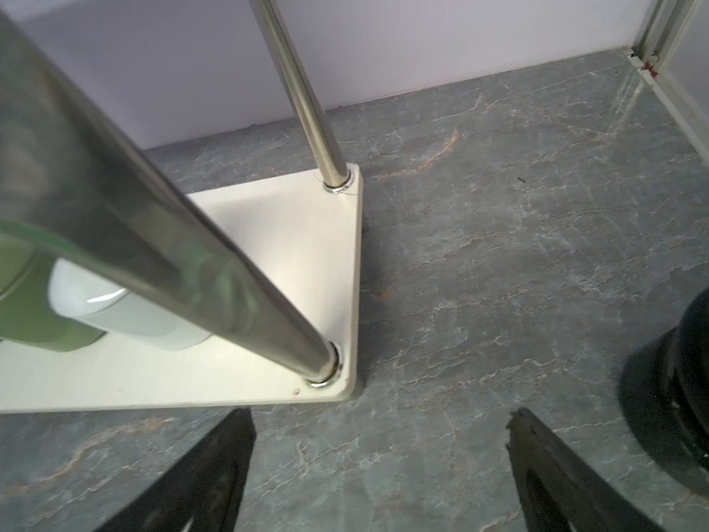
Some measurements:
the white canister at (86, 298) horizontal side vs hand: Left
